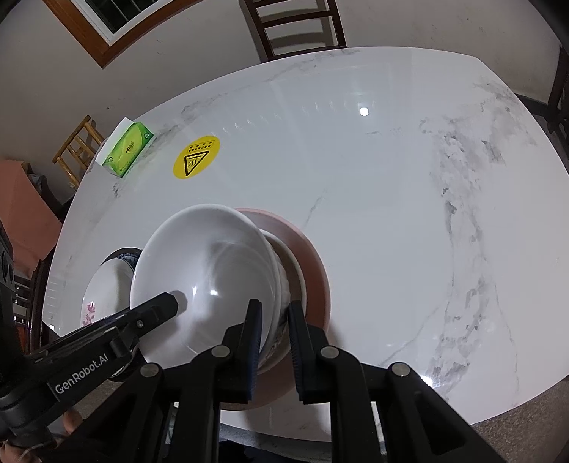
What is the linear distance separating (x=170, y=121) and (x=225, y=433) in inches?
24.78

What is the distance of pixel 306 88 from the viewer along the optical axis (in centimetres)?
37.4

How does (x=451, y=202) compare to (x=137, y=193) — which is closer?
(x=451, y=202)

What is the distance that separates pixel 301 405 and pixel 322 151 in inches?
11.54

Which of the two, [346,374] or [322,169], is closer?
[346,374]

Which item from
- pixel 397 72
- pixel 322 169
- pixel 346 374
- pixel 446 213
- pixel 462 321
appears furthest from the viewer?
pixel 397 72

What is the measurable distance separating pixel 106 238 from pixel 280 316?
0.439 meters

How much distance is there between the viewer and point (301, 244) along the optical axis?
5.99 inches

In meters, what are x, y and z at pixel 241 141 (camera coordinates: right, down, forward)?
(-0.067, -0.145, 0.349)

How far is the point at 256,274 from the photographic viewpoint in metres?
0.165

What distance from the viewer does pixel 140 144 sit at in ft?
1.487

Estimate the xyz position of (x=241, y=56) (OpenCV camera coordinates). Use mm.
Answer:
(-194, -860, 887)

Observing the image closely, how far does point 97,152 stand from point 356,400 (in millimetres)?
1000

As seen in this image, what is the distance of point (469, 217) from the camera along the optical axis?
0.649 feet

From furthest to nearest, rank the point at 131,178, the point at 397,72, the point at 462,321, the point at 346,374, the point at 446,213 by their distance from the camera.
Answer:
the point at 131,178 → the point at 397,72 → the point at 446,213 → the point at 462,321 → the point at 346,374

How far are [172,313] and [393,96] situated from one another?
0.416 meters

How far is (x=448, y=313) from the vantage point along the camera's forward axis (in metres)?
0.169

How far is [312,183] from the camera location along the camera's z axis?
273 millimetres

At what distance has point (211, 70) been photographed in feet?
3.077

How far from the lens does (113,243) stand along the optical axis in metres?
0.351

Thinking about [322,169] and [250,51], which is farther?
[250,51]

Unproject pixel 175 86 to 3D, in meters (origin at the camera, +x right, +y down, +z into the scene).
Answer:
(-0.576, -0.798, 0.980)

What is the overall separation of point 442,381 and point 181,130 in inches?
23.18
